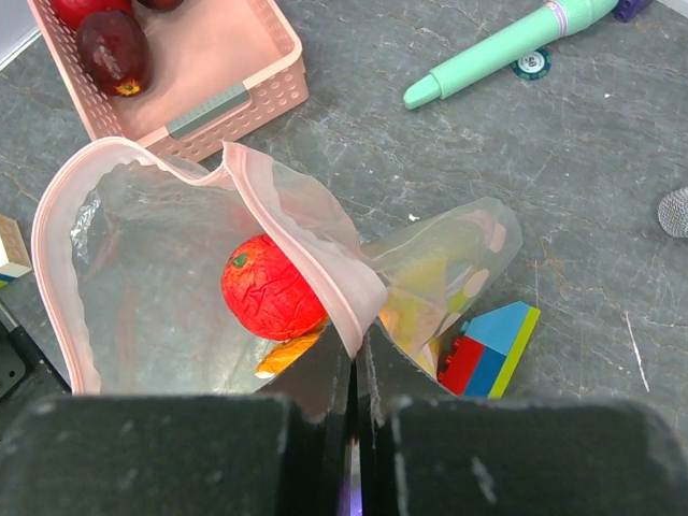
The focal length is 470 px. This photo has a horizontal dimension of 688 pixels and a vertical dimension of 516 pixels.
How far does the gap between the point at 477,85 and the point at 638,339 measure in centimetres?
28.9

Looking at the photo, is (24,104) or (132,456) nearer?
(132,456)

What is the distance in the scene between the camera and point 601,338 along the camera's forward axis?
0.401 m

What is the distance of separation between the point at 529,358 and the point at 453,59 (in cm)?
29.7

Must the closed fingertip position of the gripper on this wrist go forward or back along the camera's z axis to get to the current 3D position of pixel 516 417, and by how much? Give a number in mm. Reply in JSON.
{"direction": "back", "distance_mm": 116}

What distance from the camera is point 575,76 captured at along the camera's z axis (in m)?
0.464

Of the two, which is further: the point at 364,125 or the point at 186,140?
the point at 364,125

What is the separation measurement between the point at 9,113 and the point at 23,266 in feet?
0.655

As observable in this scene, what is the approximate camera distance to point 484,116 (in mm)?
468

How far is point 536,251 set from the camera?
0.427 metres

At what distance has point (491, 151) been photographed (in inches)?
18.01

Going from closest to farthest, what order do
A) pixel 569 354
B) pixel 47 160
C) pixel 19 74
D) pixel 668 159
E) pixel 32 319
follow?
1. pixel 569 354
2. pixel 668 159
3. pixel 32 319
4. pixel 47 160
5. pixel 19 74

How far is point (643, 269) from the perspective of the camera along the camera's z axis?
0.410 m

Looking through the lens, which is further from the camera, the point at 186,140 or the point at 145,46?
the point at 145,46

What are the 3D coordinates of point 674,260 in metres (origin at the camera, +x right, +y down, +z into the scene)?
(0.300, 0.002, 0.407)

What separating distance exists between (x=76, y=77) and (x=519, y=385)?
50.8 centimetres

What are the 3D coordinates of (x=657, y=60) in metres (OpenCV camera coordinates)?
(0.318, -0.200, 0.456)

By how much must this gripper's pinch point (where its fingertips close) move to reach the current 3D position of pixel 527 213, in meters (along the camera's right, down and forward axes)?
(0.172, -0.060, 0.288)

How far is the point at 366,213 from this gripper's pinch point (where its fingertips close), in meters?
0.317

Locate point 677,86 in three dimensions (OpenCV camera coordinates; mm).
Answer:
(332, -170, 447)

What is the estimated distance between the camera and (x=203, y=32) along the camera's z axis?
53.8 cm

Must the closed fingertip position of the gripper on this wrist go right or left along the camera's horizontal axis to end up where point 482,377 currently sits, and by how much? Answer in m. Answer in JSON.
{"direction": "right", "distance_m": 0.110}

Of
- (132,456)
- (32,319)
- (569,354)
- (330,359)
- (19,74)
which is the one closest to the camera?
(132,456)

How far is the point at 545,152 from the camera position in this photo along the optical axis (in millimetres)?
449

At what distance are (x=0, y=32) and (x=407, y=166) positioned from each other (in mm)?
540

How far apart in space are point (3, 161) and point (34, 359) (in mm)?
235

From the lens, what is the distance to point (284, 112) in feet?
1.643
